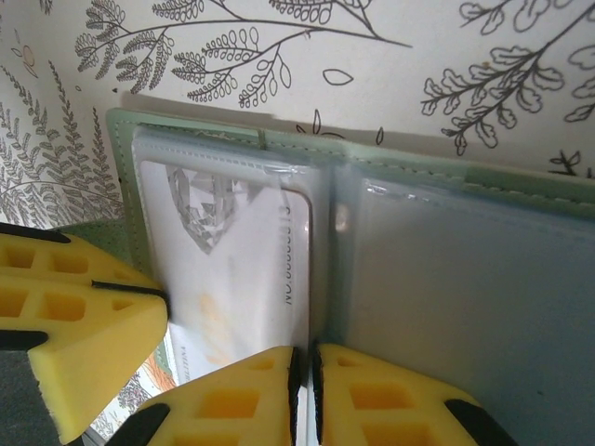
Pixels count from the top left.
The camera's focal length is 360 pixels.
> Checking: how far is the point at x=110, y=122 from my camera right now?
approximately 119 mm
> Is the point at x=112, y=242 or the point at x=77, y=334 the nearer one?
the point at x=77, y=334
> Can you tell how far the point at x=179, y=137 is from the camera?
approximately 94 mm
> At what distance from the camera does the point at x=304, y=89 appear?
approximately 76 mm
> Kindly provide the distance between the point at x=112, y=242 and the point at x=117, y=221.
approximately 8 mm
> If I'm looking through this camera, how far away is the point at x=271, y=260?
approximately 85 mm
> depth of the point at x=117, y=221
approximately 137 mm
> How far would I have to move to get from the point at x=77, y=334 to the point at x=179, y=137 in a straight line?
approximately 55 mm
